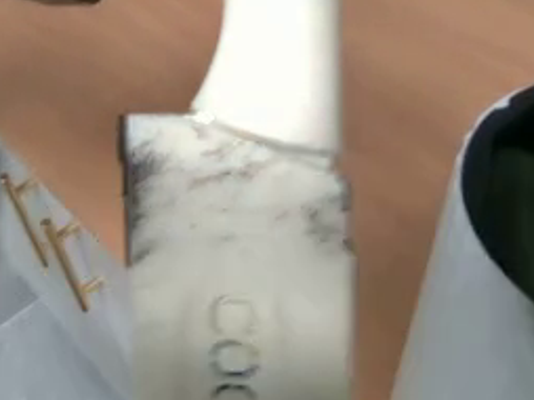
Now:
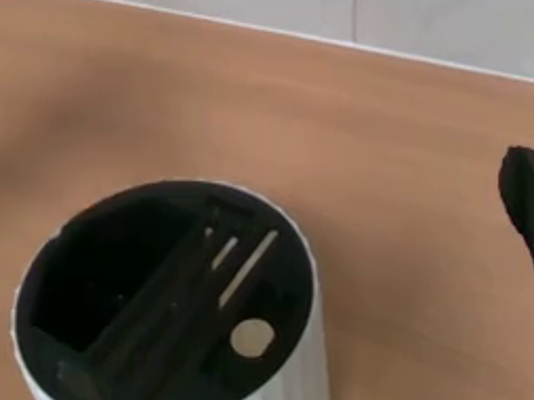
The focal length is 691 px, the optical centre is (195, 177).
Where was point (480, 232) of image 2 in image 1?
out of view
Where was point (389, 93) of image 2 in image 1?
out of view
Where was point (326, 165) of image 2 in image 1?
out of view
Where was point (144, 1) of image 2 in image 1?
out of view
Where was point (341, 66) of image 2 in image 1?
out of view
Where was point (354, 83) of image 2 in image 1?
out of view
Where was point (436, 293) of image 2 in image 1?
out of view
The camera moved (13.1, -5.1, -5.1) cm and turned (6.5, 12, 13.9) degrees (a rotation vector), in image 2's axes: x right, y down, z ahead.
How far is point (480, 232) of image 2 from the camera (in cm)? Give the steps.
Same point in image 1: out of view, so can't triangulate
Depth ≈ 58.3 cm
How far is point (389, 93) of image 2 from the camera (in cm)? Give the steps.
Same point in image 1: out of view, so can't triangulate
Depth ≈ 73.7 cm
